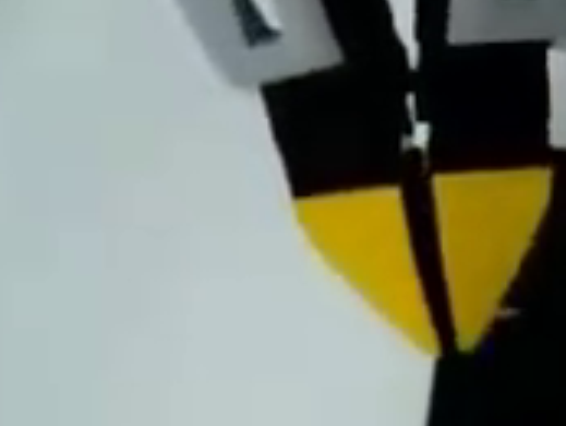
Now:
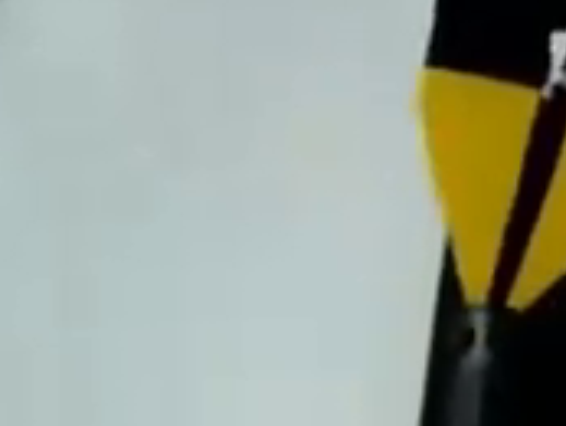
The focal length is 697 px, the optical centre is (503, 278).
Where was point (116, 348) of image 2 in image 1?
[116, 340]
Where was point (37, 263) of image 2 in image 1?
[37, 252]
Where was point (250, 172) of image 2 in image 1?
[254, 165]
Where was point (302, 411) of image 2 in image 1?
[306, 406]
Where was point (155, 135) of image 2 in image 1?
[158, 127]
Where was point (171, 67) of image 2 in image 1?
[175, 58]
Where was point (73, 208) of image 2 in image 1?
[74, 197]
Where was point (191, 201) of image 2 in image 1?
[194, 193]
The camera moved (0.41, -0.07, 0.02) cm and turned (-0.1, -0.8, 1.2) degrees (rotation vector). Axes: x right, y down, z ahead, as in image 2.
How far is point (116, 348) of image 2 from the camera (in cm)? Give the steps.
Match in image 1: (116, 340)
Lens distortion: too large to triangulate
Depth ≈ 18.1 cm
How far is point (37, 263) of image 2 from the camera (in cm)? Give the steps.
Match in image 1: (37, 252)
Lens distortion: too large to triangulate
Depth ≈ 21.0 cm
